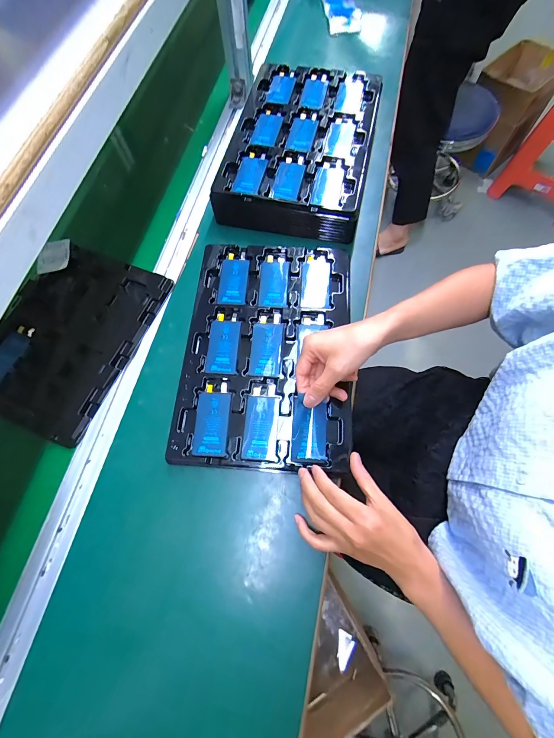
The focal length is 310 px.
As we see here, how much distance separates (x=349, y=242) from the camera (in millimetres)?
493

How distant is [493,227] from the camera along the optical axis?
133.5cm

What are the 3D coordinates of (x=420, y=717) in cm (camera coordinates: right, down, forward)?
(35.8, 87.3, 77.9)

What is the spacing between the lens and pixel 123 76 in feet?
1.17

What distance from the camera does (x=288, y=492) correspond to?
1.256 ft

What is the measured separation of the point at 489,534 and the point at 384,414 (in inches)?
8.48

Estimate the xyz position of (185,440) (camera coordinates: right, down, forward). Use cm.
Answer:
(-11.6, 9.0, 39.1)

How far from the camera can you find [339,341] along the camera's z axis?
1.172 ft

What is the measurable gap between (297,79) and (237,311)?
1.485ft

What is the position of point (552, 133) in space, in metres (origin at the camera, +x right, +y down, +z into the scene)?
(1.004, -0.860, 1.124)

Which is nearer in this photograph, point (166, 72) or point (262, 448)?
point (262, 448)

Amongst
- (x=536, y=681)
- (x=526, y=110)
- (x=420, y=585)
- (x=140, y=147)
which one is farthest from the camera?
(x=526, y=110)

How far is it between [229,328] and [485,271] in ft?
1.12

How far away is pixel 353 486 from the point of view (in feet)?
1.20

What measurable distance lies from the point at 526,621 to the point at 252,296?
0.44 metres

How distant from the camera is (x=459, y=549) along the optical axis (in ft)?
1.14

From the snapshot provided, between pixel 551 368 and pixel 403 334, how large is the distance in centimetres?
14.3

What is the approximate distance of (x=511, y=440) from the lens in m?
0.30

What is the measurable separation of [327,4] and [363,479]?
1.01 m

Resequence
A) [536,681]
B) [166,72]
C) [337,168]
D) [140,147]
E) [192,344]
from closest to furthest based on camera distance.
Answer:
1. [536,681]
2. [192,344]
3. [337,168]
4. [166,72]
5. [140,147]

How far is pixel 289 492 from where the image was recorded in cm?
38.3

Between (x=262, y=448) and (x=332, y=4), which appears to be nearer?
(x=262, y=448)

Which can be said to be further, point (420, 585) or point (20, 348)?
point (20, 348)
